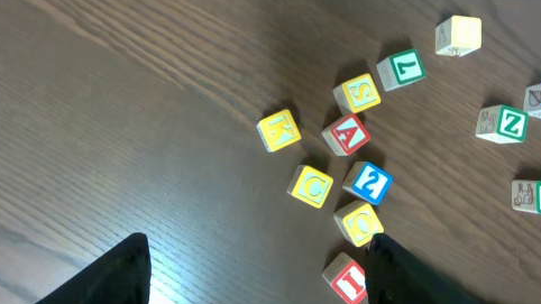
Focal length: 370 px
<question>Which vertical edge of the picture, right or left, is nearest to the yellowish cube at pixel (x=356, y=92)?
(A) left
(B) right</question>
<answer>B</answer>
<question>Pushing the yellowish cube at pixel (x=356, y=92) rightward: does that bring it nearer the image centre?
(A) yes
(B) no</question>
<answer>B</answer>
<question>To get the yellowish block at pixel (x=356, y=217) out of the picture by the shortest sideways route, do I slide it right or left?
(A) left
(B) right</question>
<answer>B</answer>
